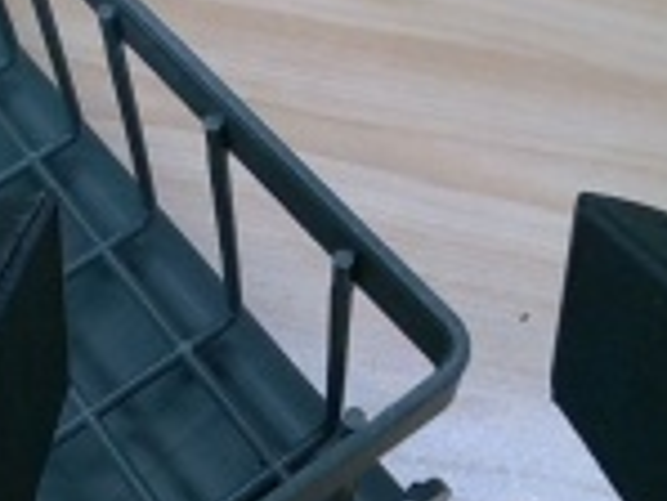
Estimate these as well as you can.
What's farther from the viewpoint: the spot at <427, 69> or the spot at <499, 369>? The spot at <427, 69>.
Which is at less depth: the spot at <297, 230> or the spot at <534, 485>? The spot at <534, 485>.
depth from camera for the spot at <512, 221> 9.4in.
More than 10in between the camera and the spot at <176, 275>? No.
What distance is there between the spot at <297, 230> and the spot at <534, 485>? 3.1in.
